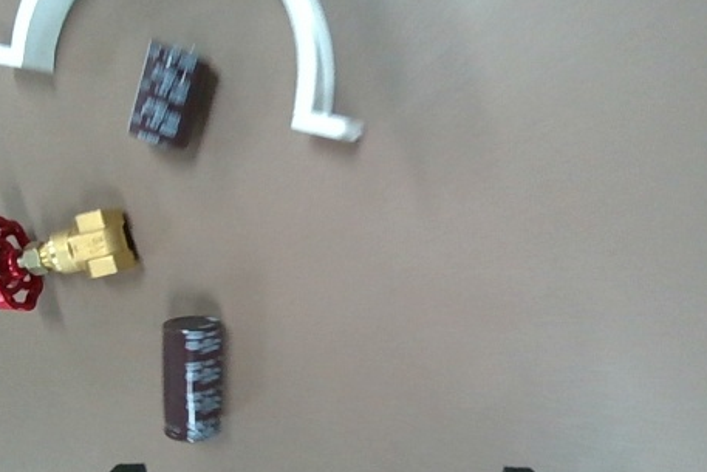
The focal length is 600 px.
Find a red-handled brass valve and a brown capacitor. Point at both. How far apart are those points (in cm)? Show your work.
Red-handled brass valve: at (95, 246), depth ≈ 31.1 cm
Brown capacitor: at (194, 342), depth ≈ 30.5 cm
Difference in the image plane ≈ 7.3 cm
Depth difference = 31.1 - 30.5 = 0.6 cm
Total distance = √(difference in the image plane² + depth difference²) = √(7.3² + 0.6²) = 7.3 cm
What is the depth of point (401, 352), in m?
0.314
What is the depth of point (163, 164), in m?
0.322
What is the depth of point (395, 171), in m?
0.299
